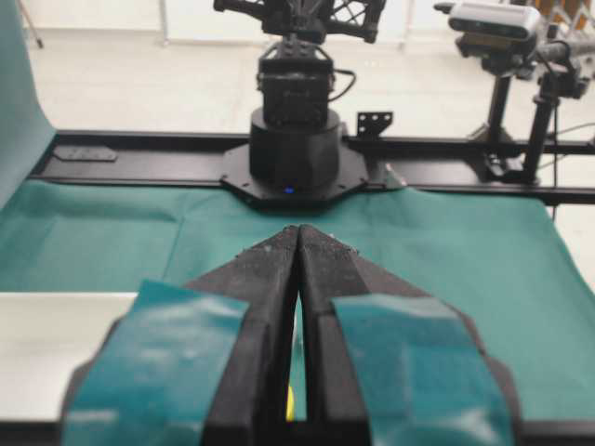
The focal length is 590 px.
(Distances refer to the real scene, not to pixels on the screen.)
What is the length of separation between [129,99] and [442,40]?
226.5 centimetres

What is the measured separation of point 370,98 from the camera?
10.542 ft

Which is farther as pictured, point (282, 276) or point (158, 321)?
point (282, 276)

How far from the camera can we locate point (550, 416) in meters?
0.487

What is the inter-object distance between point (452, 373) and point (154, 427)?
0.044 meters

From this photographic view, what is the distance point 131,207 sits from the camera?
776mm

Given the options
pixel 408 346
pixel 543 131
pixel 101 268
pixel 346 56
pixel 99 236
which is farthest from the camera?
pixel 346 56

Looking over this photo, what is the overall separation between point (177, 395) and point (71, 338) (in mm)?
506

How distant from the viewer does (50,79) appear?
138.19 inches

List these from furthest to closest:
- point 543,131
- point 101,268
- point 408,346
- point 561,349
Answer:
point 543,131
point 101,268
point 561,349
point 408,346

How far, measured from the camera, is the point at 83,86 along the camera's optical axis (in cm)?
339.9

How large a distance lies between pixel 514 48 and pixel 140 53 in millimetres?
3698

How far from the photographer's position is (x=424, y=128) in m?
2.836

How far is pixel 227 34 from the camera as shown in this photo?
14.135 feet

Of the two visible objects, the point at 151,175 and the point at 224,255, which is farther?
the point at 151,175

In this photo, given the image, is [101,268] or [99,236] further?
[99,236]

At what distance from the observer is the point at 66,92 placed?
3309 mm

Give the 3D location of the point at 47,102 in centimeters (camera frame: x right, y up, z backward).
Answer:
(-128.8, 62.4, -316.2)

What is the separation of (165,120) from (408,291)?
9.789ft

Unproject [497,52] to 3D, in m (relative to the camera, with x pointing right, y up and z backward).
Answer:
(0.259, 0.206, -0.730)

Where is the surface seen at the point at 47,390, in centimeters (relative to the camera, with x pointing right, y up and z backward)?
(-20.2, -14.4, -49.4)

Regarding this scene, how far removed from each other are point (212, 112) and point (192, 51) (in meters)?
1.220

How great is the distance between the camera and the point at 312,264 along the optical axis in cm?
12.6
